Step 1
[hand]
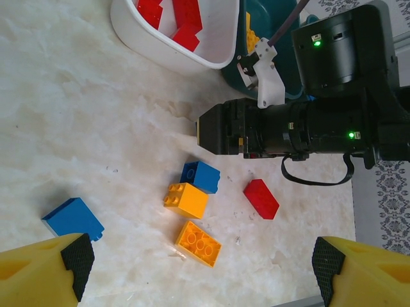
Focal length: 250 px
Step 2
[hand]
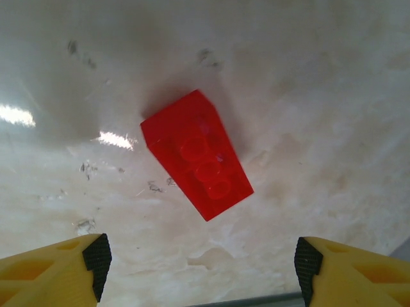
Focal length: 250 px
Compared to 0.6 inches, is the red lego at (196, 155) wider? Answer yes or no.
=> yes
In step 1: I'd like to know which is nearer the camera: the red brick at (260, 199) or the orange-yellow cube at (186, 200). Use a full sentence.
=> Between the red brick at (260, 199) and the orange-yellow cube at (186, 200), the lens is nearest to the orange-yellow cube.
